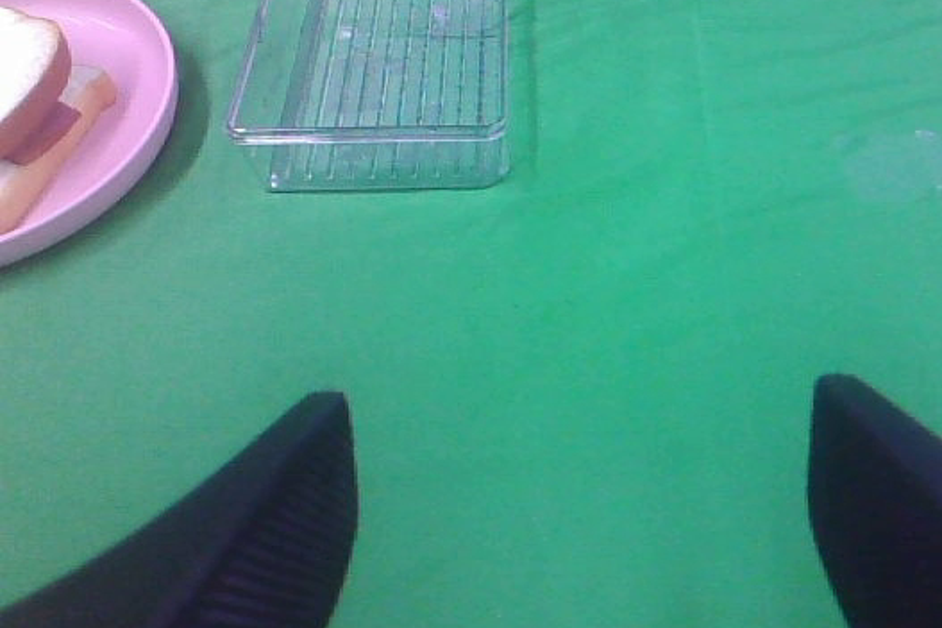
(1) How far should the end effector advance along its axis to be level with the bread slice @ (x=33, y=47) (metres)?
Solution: Around 0.341 metres forward.
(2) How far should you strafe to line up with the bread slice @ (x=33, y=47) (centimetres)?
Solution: 25.4 centimetres left, roughly.
